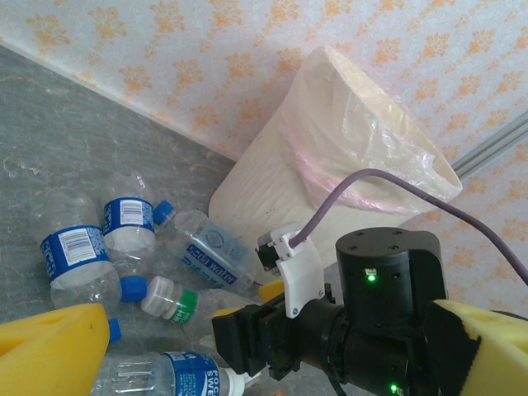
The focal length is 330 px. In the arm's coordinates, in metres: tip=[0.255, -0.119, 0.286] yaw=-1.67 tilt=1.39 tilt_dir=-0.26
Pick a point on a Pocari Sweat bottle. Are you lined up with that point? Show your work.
Pocari Sweat bottle: pixel (64, 224)
Spot straight below the gripper: below the picture
Error right in the picture ≈ -0.067 m
Error up in the picture ≈ 0.170 m
Picture right, in the arm's axes = (cos(yaw), sin(yaw)) = (cos(-1.67), sin(-1.67)) = (-0.099, -0.995)
Picture up, in the arm's axes = (-sin(yaw), cos(yaw)) = (0.995, -0.099)
Move = error right · picture right + error up · picture up = -0.067 · (-0.099, -0.995) + 0.170 · (0.995, -0.099) = (0.176, 0.050) m
New position = tip + move = (0.255, -0.119) + (0.176, 0.050) = (0.431, -0.069) m
Distance to move = √(0.176² + 0.050²) = 0.183 m
Lined up (within 0.02 m)? 0.183 ≥ 0.02, so no
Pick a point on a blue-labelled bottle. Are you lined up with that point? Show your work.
Blue-labelled bottle: pixel (193, 238)
Spot straight below the gripper: below the picture
Error right in the picture ≈ 0.066 m
Error up in the picture ≈ 0.233 m
Picture right, in the arm's axes = (cos(yaw), sin(yaw)) = (cos(-1.67), sin(-1.67)) = (-0.099, -0.995)
Picture up, in the arm's axes = (-sin(yaw), cos(yaw)) = (0.995, -0.099)
Move = error right · picture right + error up · picture up = 0.066 · (-0.099, -0.995) + 0.233 · (0.995, -0.099) = (0.225, -0.089) m
New position = tip + move = (0.255, -0.119) + (0.225, -0.089) = (0.480, -0.208) m
Distance to move = √(0.225² + (-0.089)²) = 0.242 m
Lined up (within 0.02 m)? 0.242 ≥ 0.02, so no
